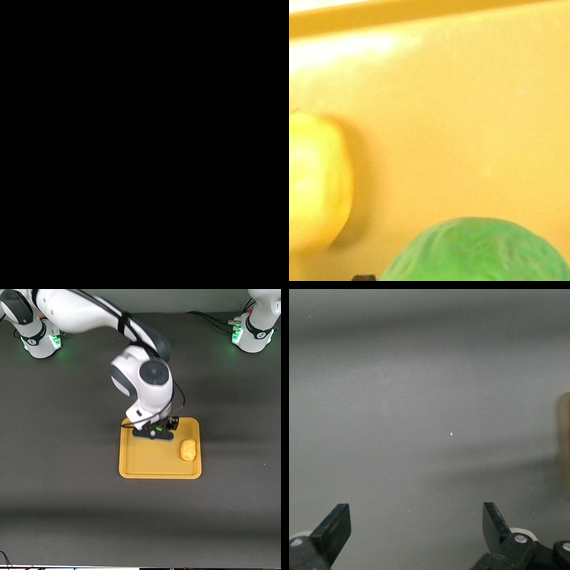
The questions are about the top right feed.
**camera to the spot at pixel <386, 17> distance pls
Round it. Spell it out.**
thirty-one centimetres

**camera to the spot at pixel <402, 273> distance pls
Round it. Spell it out.**
fifteen centimetres

**camera to the spot at pixel <310, 162> distance pls
Round it. Spell it out.**
twenty-nine centimetres

**camera to the spot at pixel <400, 181> distance pls
Round it. Spell it out.**
thirty-three centimetres

**camera to the spot at pixel <333, 274> distance pls
Round it. Spell it out.**
thirty-five centimetres

